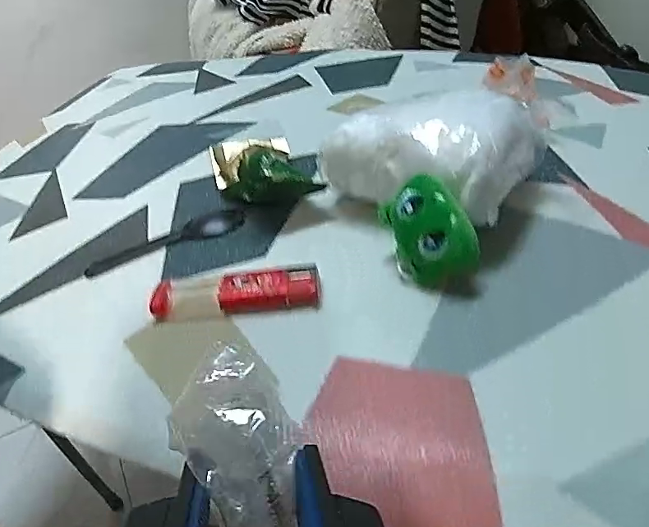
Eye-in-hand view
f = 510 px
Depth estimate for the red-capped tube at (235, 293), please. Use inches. 9.2 inches
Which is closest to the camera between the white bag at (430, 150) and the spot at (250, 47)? the white bag at (430, 150)
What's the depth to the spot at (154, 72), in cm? 69.8 centimeters
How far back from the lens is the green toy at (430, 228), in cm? 22.0 centimeters
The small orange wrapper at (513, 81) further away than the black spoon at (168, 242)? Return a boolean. true
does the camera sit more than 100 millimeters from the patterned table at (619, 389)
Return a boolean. true
